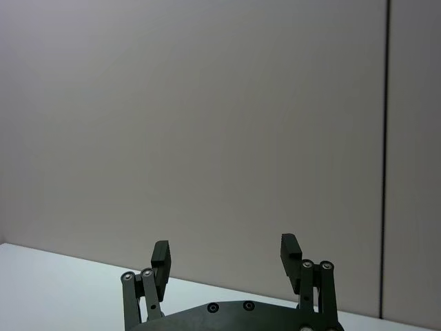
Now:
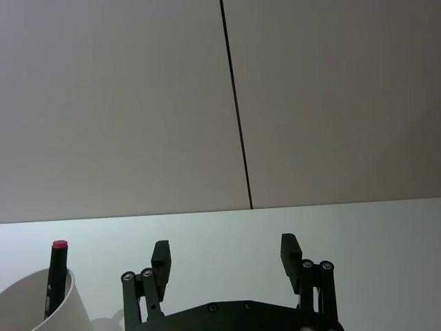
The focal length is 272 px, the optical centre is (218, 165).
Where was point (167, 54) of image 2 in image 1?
[305, 115]
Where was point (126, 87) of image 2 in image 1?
[249, 146]
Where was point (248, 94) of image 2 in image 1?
[403, 173]
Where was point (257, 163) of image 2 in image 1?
[400, 260]
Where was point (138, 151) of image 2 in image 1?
[245, 216]
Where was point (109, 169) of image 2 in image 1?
[208, 230]
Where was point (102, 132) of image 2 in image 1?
[211, 189]
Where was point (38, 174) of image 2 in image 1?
[136, 220]
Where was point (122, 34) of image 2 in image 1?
[258, 91]
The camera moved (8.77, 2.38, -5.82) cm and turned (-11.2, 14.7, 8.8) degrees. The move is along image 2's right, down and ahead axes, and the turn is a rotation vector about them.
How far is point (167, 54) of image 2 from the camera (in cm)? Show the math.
Match in image 1: (305, 115)
Lens distortion: small
Without the rotation = (305, 115) rotated by (11.2, -14.7, -8.8) degrees = (223, 53)
Parallax in x = 223 - 167 = 56 px
Pixels from centre = 223 - 218 = 5 px
Depth = (focal length × move right - pixels from centre × move ahead) / parallax = (272 × 8.77 - 5 × (-5.82)) / 56 = (2385.44 - (-29.1)) / 56 = 2414.54 / 56 = 43.1 cm
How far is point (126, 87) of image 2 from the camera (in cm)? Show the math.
Match in image 1: (249, 146)
Lens distortion: small
Without the rotation = (249, 146) rotated by (11.2, -14.7, -8.8) degrees = (171, 92)
Parallax in x = 171 - 126 = 45 px
Pixels from centre = 171 - 218 = -47 px
Depth = (focal length × move right - pixels from centre × move ahead) / parallax = (272 × 8.77 - (-47) × (-5.82)) / 45 = (2385.44 - 273.54) / 45 = 2111.9 / 45 = 46.9 cm
